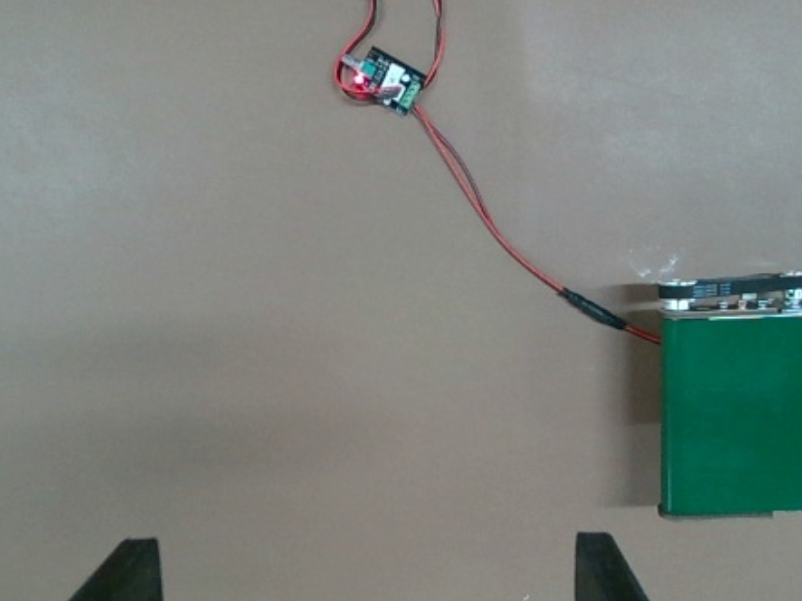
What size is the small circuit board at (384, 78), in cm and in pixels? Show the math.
Real size ≈ 5.1 cm
Opposite edges: (359, 65), (418, 97)
Apparent size = √((418 - 359)² + (97 - 65)²) = 67 px
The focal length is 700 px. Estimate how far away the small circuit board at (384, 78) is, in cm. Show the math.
Distance from the camera = focal length · real size / apparent size = 700 · 5.1 / 67 = 53.3 cm
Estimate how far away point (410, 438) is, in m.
0.588
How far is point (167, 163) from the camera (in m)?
0.562
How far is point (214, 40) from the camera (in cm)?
55.1
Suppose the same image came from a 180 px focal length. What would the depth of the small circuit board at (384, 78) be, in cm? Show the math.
Distance from the camera = focal length · real size / apparent size = 180 · 5.1 / 67 = 13.7 cm
